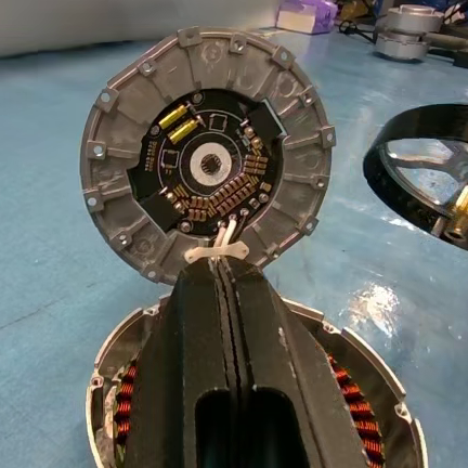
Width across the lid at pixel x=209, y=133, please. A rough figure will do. Something like 8 cm.
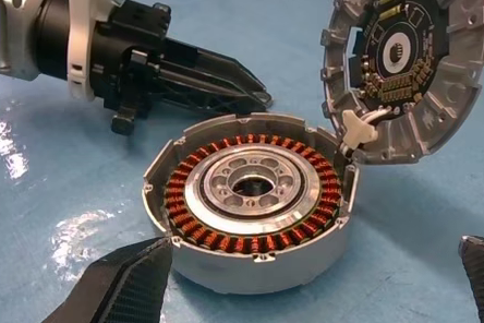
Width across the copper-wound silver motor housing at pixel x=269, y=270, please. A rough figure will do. Something like 9 cm.
